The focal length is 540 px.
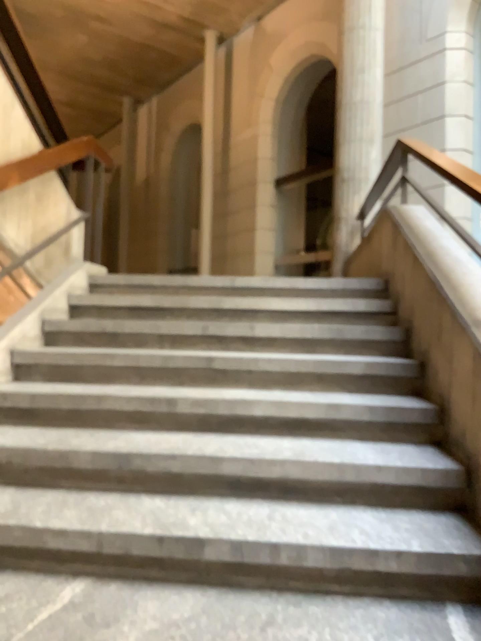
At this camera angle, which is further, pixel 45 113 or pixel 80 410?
pixel 45 113

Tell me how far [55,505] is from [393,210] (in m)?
2.76

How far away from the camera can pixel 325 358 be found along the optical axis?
8.43 ft

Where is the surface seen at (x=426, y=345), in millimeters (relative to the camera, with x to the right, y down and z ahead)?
(810, 139, 2367)

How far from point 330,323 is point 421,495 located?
129 centimetres

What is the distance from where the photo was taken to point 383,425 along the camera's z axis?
2.19m

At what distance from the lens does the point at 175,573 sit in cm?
160

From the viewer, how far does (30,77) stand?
3275 millimetres

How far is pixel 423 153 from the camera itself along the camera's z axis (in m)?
2.69

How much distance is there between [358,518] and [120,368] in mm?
1351

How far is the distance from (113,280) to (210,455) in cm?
217

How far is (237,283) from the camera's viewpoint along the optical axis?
3652 millimetres

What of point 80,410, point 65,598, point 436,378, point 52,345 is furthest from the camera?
point 52,345

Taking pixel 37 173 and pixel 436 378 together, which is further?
pixel 37 173

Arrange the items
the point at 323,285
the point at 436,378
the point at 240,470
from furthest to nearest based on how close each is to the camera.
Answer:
the point at 323,285, the point at 436,378, the point at 240,470

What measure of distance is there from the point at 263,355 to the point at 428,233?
43.2 inches

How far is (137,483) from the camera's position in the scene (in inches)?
76.8

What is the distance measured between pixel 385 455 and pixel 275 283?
5.99 feet

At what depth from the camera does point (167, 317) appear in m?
3.11

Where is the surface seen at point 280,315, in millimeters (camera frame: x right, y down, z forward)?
(234, 11, 3100)

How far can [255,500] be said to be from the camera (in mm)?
1824

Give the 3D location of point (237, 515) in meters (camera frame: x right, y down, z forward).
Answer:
(0.00, 0.63, 1.71)

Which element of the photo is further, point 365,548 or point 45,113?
point 45,113
